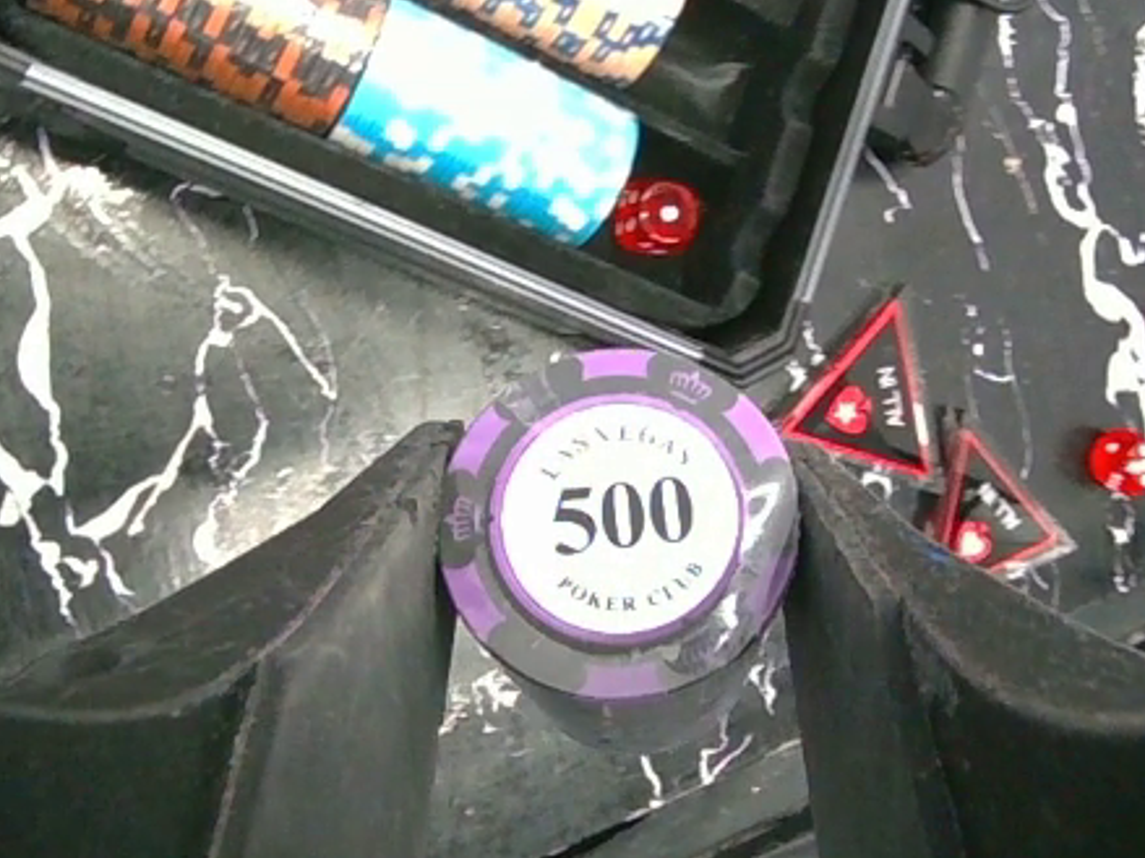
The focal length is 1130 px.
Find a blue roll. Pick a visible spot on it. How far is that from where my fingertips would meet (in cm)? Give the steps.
Where the fingertips would meet: pixel (618, 458), depth ~ 14.9 cm
Blue roll: pixel (460, 116), depth ~ 26.2 cm
Forward = object depth - fingertip depth = 26.2 - 14.9 = 11.3 cm
Right of the fingertips ~ -3.9 cm
Down from the fingertips ~ -6.6 cm
Distance = sqrt(forward**2 + right**2 + down**2) = sqrt(11.3**2 + (-3.9)**2 + (-6.6)**2) = 13.7 cm
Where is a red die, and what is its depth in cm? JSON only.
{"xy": [1122, 455], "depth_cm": 39.9}
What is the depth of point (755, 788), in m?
0.353
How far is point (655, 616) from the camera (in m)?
0.117
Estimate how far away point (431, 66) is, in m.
0.259
